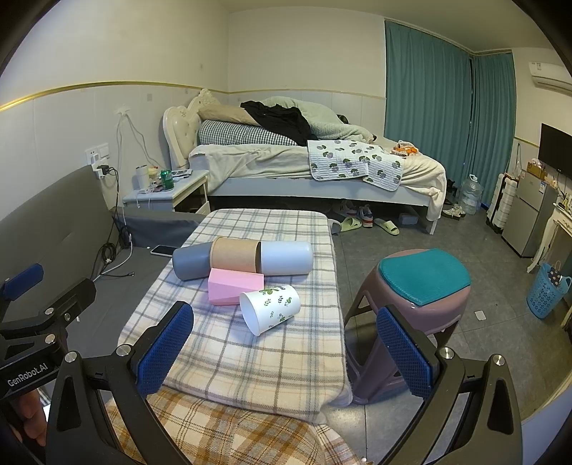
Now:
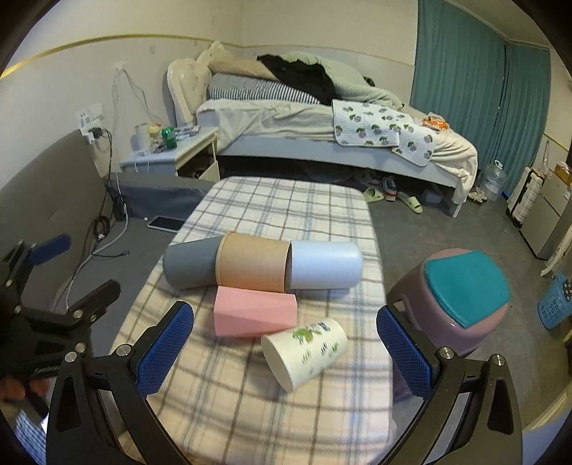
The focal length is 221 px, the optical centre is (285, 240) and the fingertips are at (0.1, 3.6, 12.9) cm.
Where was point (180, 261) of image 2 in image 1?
[185, 257]
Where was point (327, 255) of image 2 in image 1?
[287, 249]
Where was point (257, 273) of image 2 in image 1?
[236, 259]
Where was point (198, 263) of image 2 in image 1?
[197, 259]
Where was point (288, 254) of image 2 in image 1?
[257, 247]
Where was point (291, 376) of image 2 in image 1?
[258, 316]
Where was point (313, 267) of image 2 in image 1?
[277, 258]
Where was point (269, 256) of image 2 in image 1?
[244, 249]
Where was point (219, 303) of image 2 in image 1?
[211, 277]
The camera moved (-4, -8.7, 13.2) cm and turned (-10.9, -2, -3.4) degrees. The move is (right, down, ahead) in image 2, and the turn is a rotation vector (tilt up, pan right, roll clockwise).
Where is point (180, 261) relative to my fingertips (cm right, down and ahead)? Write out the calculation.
In image 1: (185, 257)
Lens distortion: small
Corrected for the turn = (185, 257) rotated by (10.9, 2, 3.4) degrees = (194, 209)
Shift in y = 209 - 261 = -52 px
Pixels from centre = 209 - 240 = -31 px
Depth = (focal length * move down - pixels from centre * move ahead) / shift = (221 * (-8.7) - (-31) * 13.2) / (-52) = (-1922.7 - (-409.2)) / (-52) = -1513.5 / (-52) = 29.1 cm
Right of the camera: about -15.2 cm
Down from the camera: about 2.9 cm
From the fingertips = (right, down, depth) - fingertips = (-15.2, 2.9, 29.1) - (0.1, 3.6, 12.9) = (-15.3, -0.7, 16.2) cm
If I closed now, would that point be between the fingertips? no
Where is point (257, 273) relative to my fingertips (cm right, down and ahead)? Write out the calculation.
In image 1: (236, 259)
Lens distortion: small
Corrected for the turn = (236, 259) rotated by (10.9, 2, 3.4) degrees = (244, 214)
Shift in y = 214 - 273 = -59 px
Pixels from centre = 214 - 240 = -26 px
Depth = (focal length * move down - pixels from centre * move ahead) / shift = (221 * (-8.7) - (-26) * 13.2) / (-59) = (-1922.7 - (-343.2)) / (-59) = -1579.5 / (-59) = 26.8 cm
Right of the camera = (x - centre x) * depth / focal length = (257 - 285) * 26.8 / 221 = -3.4 cm
Down from the camera = (y - centre y) * depth / focal length = (273 - 240) * 26.8 / 221 = 4.0 cm
From the fingertips = (right, down, depth) - fingertips = (-3.4, 4.0, 26.8) - (0.1, 3.6, 12.9) = (-3.5, 0.4, 13.9) cm
If I closed now, would that point be between the fingertips? no
